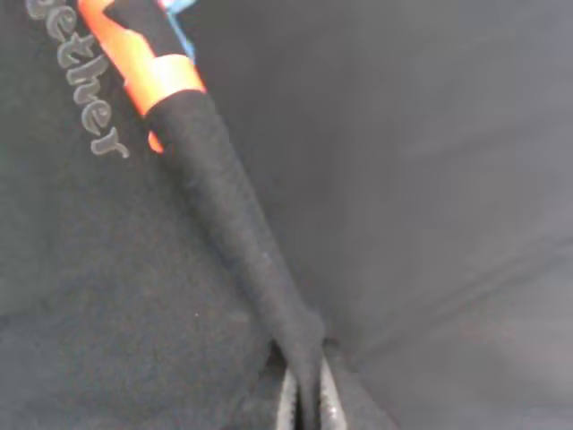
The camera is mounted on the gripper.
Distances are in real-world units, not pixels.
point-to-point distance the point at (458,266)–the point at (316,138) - 72 millimetres
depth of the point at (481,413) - 209 millimetres
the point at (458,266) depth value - 203 millimetres
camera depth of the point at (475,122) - 200 millimetres
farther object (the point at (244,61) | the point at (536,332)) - the point at (536,332)
